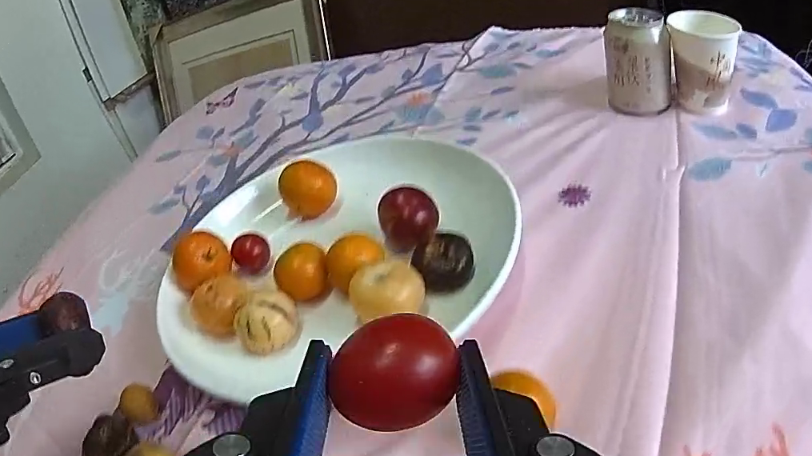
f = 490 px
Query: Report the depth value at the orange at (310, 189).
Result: The camera's distance to the orange at (310, 189) comes out to 37 cm.
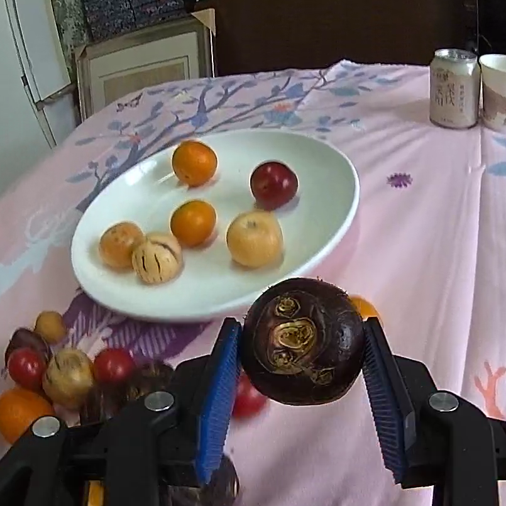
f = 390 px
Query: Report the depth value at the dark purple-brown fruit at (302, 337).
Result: The camera's distance to the dark purple-brown fruit at (302, 337) comes out to 11 cm.
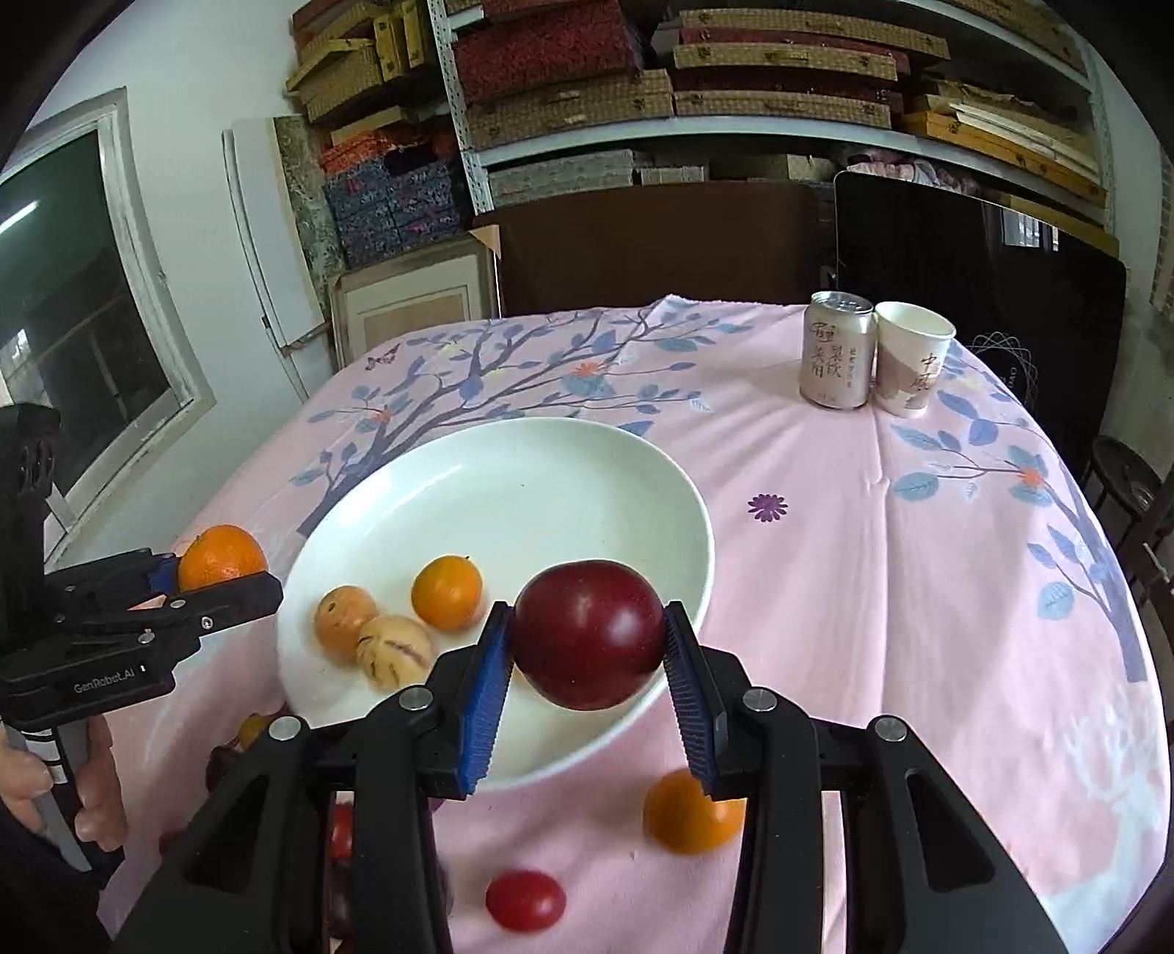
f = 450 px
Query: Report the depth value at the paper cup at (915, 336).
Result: The camera's distance to the paper cup at (915, 336) comes out to 26 cm.
